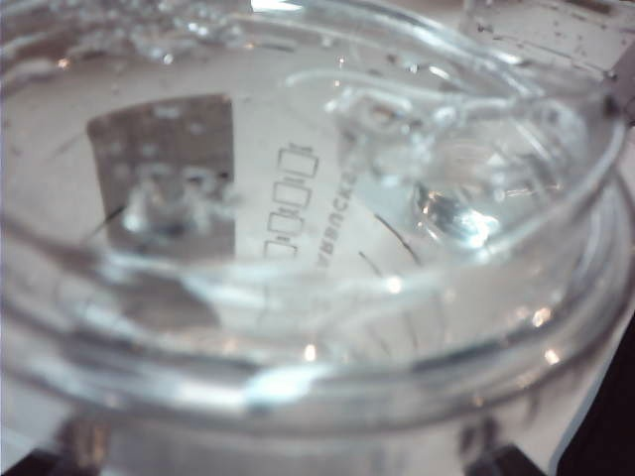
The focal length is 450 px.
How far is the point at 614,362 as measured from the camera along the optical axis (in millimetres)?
177

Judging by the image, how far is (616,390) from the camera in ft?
0.545

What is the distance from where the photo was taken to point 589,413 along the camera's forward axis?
15.7cm
